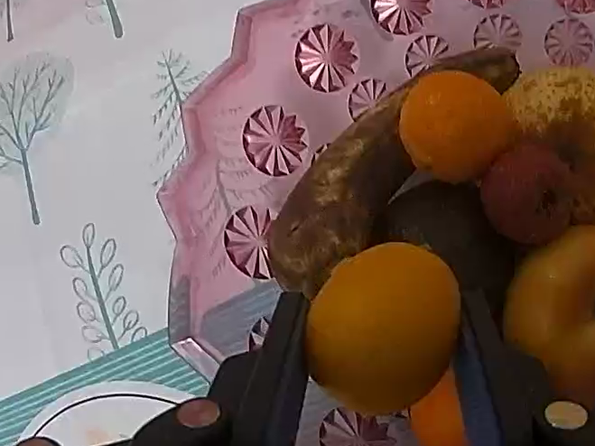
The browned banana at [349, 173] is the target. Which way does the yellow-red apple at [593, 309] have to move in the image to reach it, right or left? Left.
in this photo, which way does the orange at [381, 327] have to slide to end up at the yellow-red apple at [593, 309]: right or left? Right.
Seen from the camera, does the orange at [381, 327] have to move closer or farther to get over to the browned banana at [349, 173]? Farther.
